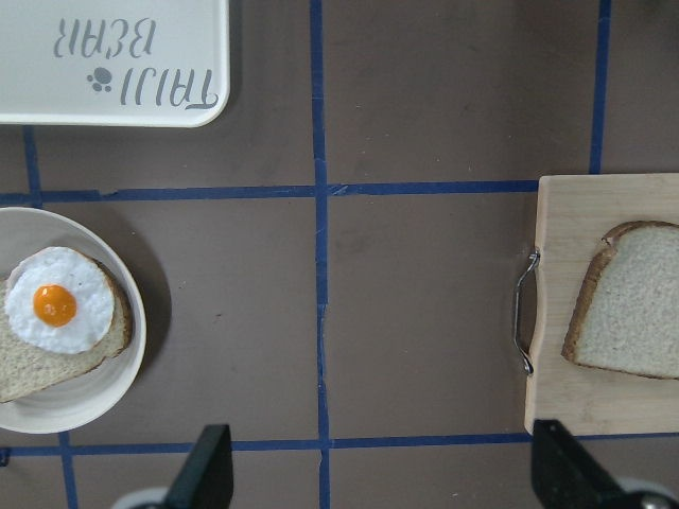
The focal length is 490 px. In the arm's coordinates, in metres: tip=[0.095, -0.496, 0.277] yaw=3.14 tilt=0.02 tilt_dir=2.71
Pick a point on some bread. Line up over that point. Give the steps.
Bread: at (32, 368)
Going straight down, the gripper lands at: (350, 281)
Offset right in the image: about -0.282 m
Offset up in the image: about -0.066 m
Image right, in the arm's axes = (cos(yaw), sin(yaw)) = (cos(3.14), sin(3.14)) = (-1.000, 0.002)
Image up, in the arm's axes = (-sin(yaw), cos(yaw)) = (-0.002, -1.000)
Move = offset right * image right + offset up * image up = -0.282 * (-1.000, 0.002) + (-0.066) * (-0.002, -1.000) = (0.282, 0.065) m
Goal = tip + move = (0.095, -0.496) + (0.282, 0.065) = (0.377, -0.431) m
Distance to move = sqrt(0.282^2 + 0.065^2) = 0.289 m
Lined up before the move (within 0.02 m)? 0.289 >= 0.02, so no
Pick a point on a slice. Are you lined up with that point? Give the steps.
Slice: at (623, 329)
Going straight down, the gripper lands at: (350, 281)
Offset right in the image: about 0.236 m
Offset up in the image: about -0.045 m
Image right, in the arm's axes = (cos(yaw), sin(yaw)) = (cos(3.14), sin(3.14)) = (-1.000, 0.002)
Image up, in the arm's axes = (-sin(yaw), cos(yaw)) = (-0.002, -1.000)
Move = offset right * image right + offset up * image up = 0.236 * (-1.000, 0.002) + (-0.045) * (-0.002, -1.000) = (-0.236, 0.045) m
Goal = tip + move = (0.095, -0.496) + (-0.236, 0.045) = (-0.141, -0.451) m
Distance to move = sqrt((-0.236)^2 + 0.045^2) = 0.240 m
Lined up (within 0.02 m)? 0.240 >= 0.02, so no
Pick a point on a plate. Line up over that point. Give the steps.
Plate: at (71, 403)
Going straight down, the gripper lands at: (350, 281)
Offset right in the image: about -0.255 m
Offset up in the image: about -0.102 m
Image right, in the arm's axes = (cos(yaw), sin(yaw)) = (cos(3.14), sin(3.14)) = (-1.000, 0.002)
Image up, in the arm's axes = (-sin(yaw), cos(yaw)) = (-0.002, -1.000)
Move = offset right * image right + offset up * image up = -0.255 * (-1.000, 0.002) + (-0.102) * (-0.002, -1.000) = (0.255, 0.101) m
Goal = tip + move = (0.095, -0.496) + (0.255, 0.101) = (0.350, -0.395) m
Distance to move = sqrt(0.255^2 + 0.101^2) = 0.274 m
Lined up before the move (within 0.02 m)? 0.274 >= 0.02, so no
